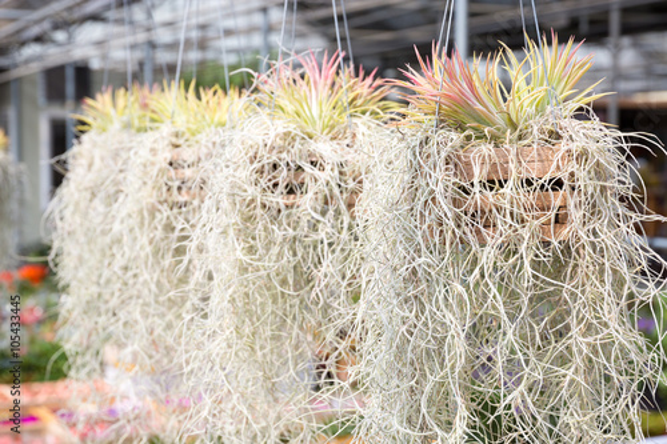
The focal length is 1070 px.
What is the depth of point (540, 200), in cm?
138.4
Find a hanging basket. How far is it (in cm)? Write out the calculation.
Pixel: (514, 175)
Opposite edges: (456, 178), (571, 196)
Apparent size = √((571 − 456)² + (196 − 178)²) = 116 px
Actual size ≈ 15.0 cm
Distance from the camera = focal length × actual size ÷ apparent size = 1070 × 15.0 ÷ 116 = 138.4 cm
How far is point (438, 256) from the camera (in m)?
1.37
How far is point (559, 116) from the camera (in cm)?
139.4
